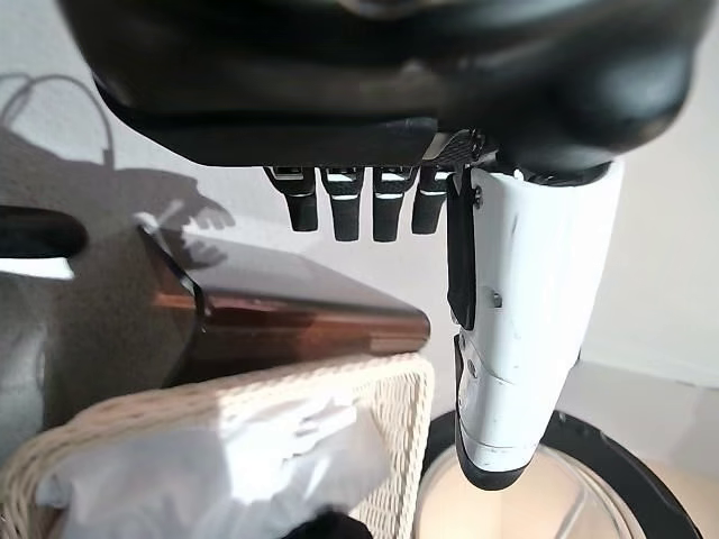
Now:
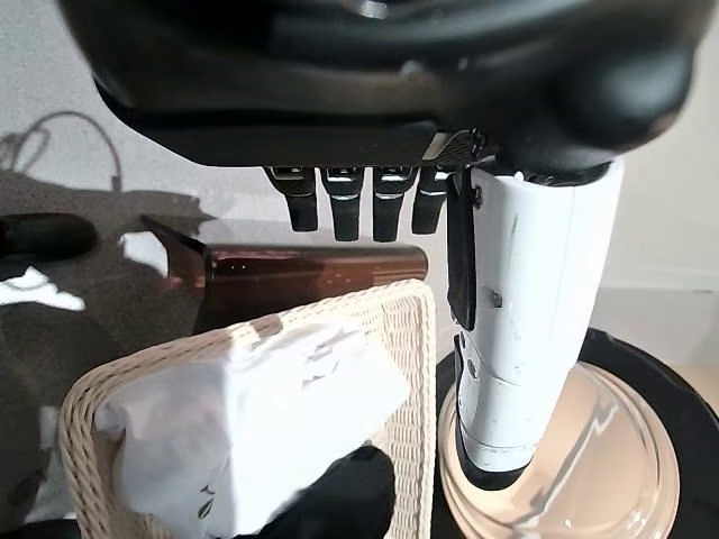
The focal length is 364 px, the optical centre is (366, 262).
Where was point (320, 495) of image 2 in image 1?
out of view
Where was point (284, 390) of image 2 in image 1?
[259, 470]
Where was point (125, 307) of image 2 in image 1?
[100, 318]
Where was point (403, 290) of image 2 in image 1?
[402, 365]
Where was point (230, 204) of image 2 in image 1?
[233, 226]
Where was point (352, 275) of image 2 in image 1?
[348, 335]
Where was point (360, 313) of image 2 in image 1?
[354, 387]
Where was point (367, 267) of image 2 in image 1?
[365, 328]
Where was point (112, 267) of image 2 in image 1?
[95, 275]
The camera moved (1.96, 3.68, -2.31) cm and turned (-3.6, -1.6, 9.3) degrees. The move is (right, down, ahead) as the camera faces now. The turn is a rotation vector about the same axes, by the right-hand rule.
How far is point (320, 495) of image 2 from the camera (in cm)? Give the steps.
Match in image 1: out of view, so can't triangulate
Depth by eye ~ 30.9 cm
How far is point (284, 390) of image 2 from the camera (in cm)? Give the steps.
Match in image 1: (259, 470)
Lens distortion: small
Corrected for the turn = (259, 470) rotated by (3.6, 1.6, -9.3) degrees = (305, 453)
Parallax in y = 453 - 390 = 63 px
Pixels from centre = 453 - 262 = 191 px
Depth = (focal length * move down - pixels from centre * move ahead) / parallax = (364 * 3.68 - 191 * (-2.31)) / 63 = (1339.52 - (-441.21)) / 63 = 1780.73 / 63 = 28.3 cm
